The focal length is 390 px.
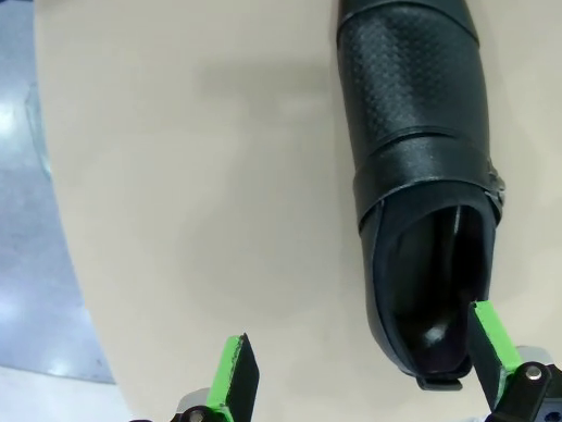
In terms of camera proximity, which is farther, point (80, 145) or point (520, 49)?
point (80, 145)

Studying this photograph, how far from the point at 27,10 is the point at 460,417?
5.154ft

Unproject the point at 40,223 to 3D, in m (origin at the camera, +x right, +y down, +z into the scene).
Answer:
(-0.923, 0.039, 1.321)

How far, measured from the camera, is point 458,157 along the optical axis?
16.1 centimetres

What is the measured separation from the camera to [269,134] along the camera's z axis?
25.0 centimetres

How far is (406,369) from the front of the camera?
19.9cm

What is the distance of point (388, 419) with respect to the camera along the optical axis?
0.332 m

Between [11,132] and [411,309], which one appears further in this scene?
[11,132]

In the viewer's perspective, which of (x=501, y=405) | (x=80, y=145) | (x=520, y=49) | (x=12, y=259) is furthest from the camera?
(x=12, y=259)

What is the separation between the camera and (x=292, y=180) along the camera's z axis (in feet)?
0.851

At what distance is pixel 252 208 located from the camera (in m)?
0.267

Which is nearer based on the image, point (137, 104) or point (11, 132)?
point (137, 104)

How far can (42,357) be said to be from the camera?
5.173ft

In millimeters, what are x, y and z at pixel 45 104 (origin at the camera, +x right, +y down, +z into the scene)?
(-174, -80, 248)

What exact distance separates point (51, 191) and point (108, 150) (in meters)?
1.239

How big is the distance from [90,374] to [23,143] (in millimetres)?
1072

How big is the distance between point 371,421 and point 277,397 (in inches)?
3.78

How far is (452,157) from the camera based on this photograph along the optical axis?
160mm

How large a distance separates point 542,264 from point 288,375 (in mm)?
235

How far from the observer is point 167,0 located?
22.3cm

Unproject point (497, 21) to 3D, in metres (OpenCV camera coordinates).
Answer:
(0.143, -0.129, 0.215)

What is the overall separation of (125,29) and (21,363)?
2066 mm

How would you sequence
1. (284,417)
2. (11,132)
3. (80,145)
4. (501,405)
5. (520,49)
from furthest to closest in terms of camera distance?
(11,132), (284,417), (80,145), (520,49), (501,405)
